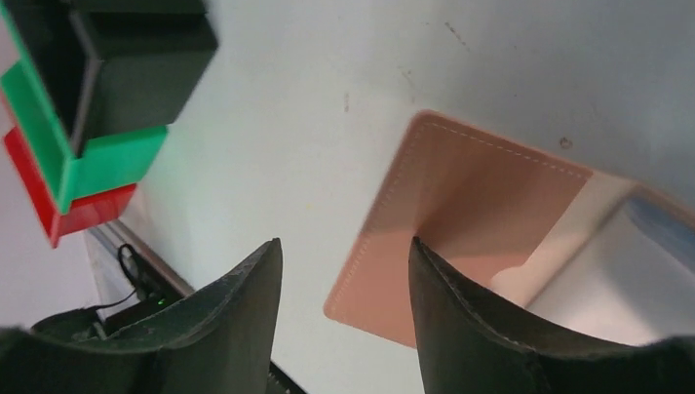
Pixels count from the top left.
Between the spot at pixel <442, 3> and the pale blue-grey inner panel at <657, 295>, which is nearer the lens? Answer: the pale blue-grey inner panel at <657, 295>
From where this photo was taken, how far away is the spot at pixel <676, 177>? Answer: 5.1 inches
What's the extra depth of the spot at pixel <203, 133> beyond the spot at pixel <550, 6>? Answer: 7.2 inches
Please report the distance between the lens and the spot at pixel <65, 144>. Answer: 11.8 inches
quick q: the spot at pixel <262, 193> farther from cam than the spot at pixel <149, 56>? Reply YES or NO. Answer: YES
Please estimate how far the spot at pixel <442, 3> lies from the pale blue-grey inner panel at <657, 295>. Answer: 5.2 inches
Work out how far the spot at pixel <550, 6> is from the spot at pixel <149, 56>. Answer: 8.1 inches
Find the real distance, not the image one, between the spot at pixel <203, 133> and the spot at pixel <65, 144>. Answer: 3.7 inches
